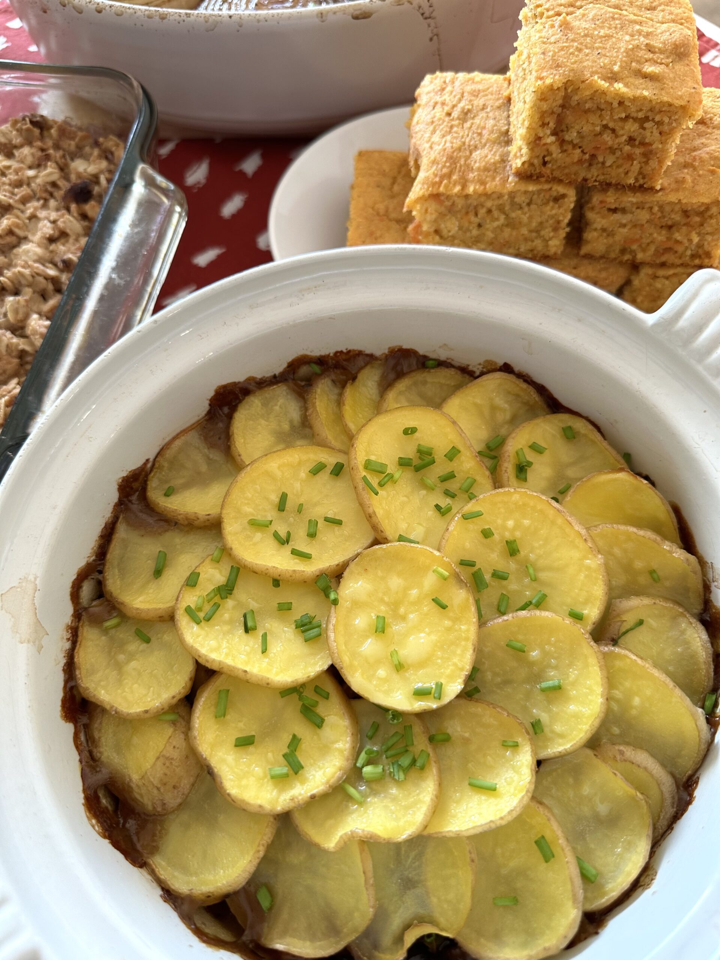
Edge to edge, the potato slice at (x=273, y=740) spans 5.2 centimetres.
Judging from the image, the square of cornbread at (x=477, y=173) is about 8.3 centimetres long.
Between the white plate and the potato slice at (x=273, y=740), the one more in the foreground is the potato slice.
